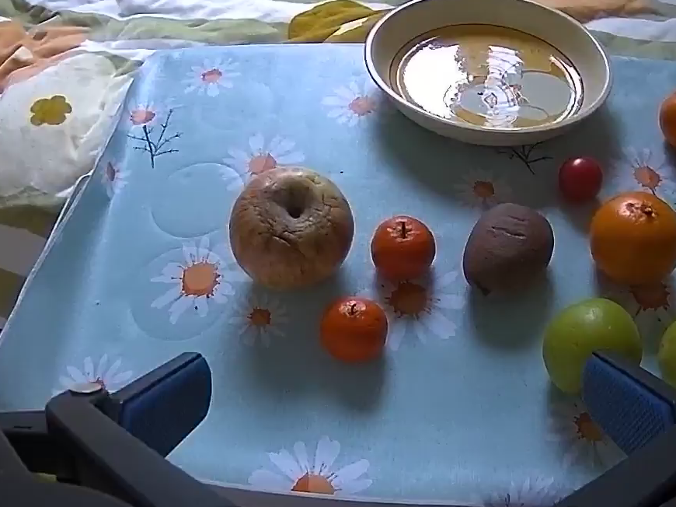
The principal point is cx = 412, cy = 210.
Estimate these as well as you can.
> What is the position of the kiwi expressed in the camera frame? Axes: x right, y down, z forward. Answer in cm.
(6.2, 1.6, 32.3)
